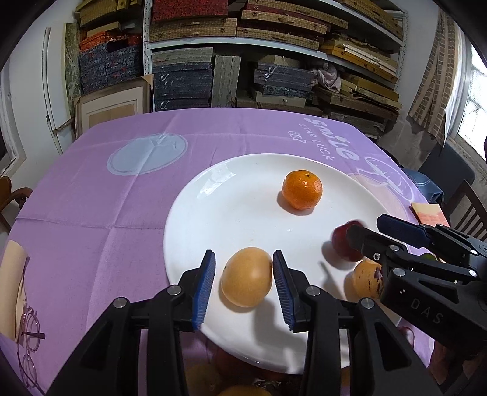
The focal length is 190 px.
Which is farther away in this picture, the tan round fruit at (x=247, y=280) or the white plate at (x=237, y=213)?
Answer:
white plate
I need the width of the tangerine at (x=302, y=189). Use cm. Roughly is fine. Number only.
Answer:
5
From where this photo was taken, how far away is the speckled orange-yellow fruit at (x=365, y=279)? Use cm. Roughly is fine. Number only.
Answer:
13
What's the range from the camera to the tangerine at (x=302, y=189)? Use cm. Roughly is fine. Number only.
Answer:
20
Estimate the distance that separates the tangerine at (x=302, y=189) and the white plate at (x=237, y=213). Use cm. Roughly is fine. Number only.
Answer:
8
